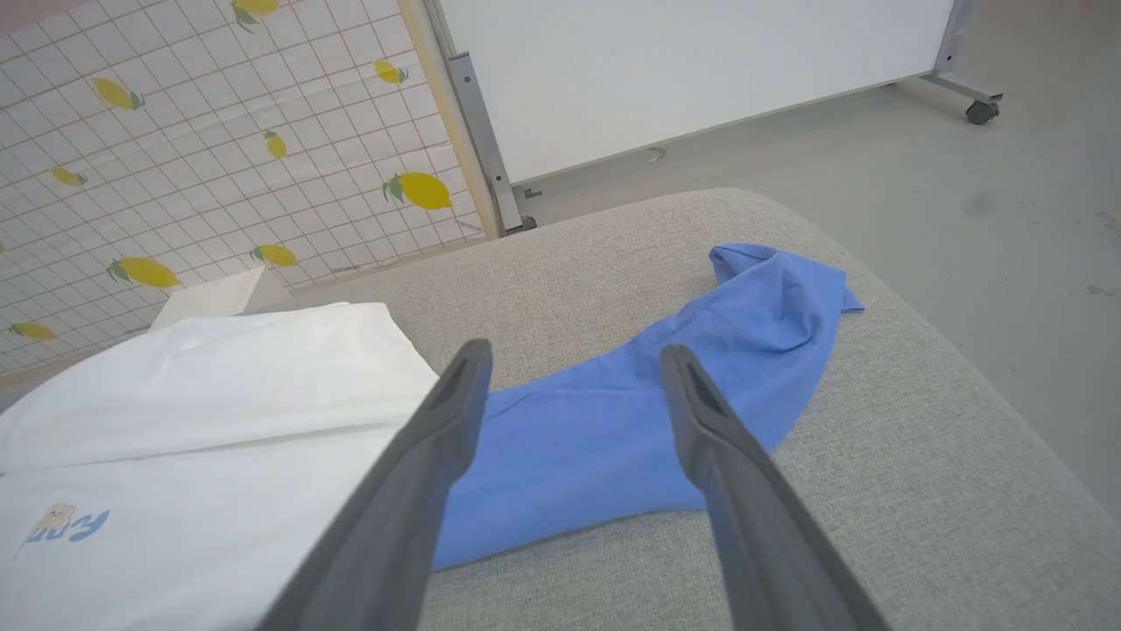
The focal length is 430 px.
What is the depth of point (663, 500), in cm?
21.6
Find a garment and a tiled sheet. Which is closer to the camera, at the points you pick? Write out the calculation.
Garment: at (574, 470), depth ≈ 22.4 cm
Tiled sheet: at (153, 88), depth ≈ 64.3 cm
Compare the depths: 22.4 < 64.3
Closer: garment
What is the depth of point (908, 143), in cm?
104.8
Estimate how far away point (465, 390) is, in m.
0.09
